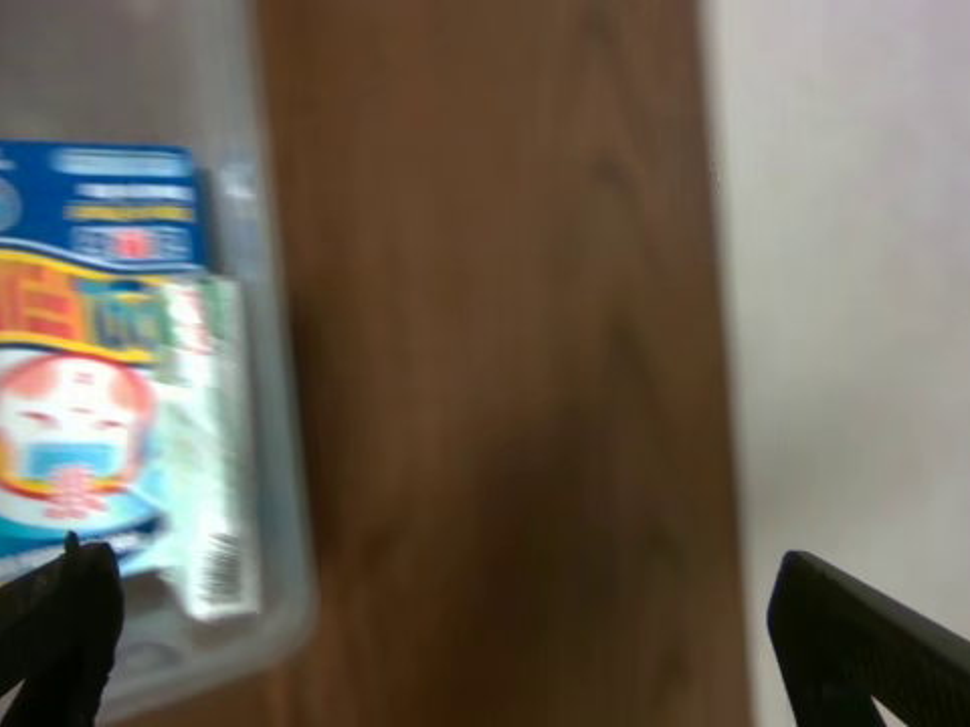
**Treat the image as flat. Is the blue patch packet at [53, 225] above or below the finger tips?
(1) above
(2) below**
1

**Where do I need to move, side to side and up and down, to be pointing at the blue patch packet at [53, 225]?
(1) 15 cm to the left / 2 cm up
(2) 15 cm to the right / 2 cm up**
1

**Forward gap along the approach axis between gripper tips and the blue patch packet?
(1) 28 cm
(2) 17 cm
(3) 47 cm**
2

